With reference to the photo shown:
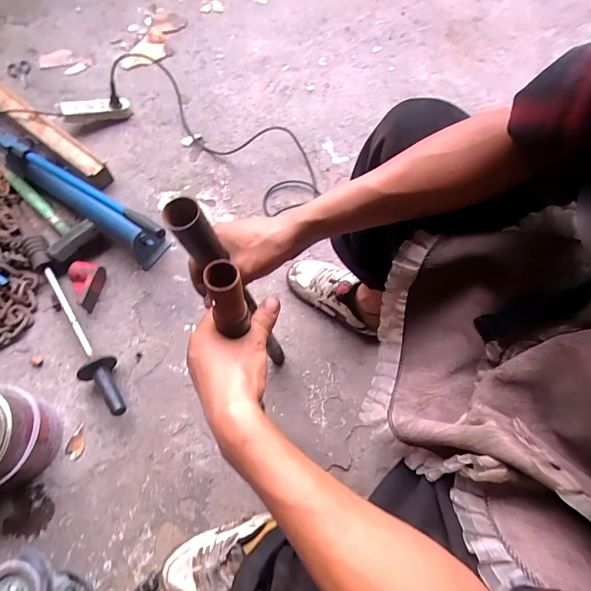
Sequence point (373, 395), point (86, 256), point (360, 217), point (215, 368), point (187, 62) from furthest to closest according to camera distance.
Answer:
point (187, 62) → point (86, 256) → point (373, 395) → point (360, 217) → point (215, 368)

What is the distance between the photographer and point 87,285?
2.562 feet

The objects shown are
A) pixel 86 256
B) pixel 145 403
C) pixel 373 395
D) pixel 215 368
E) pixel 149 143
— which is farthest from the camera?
pixel 149 143

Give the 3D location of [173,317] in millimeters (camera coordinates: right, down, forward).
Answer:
(-276, 49, 818)

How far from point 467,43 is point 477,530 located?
4.176 ft

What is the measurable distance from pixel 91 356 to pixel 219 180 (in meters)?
0.525

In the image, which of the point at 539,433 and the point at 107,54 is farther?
the point at 107,54

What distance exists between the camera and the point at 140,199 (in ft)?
3.059

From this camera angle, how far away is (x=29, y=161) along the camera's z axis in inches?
32.09

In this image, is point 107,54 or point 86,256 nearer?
point 86,256

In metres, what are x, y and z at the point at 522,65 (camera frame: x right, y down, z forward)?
(0.653, -0.663, 1.053)

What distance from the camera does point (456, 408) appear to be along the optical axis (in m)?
0.392

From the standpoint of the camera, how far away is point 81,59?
108.4 cm

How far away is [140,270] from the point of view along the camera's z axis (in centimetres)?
85.3

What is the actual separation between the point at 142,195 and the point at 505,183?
857 mm

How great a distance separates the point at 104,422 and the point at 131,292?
0.285 meters

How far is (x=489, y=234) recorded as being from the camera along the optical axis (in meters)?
0.369

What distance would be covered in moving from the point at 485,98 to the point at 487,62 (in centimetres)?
13.5

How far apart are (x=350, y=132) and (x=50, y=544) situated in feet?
3.706

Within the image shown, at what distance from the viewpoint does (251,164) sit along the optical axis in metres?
0.964

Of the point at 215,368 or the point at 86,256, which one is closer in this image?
the point at 215,368

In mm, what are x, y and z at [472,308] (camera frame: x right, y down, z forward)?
(194, 14, 405)

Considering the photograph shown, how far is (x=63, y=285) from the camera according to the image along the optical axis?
82.8 centimetres
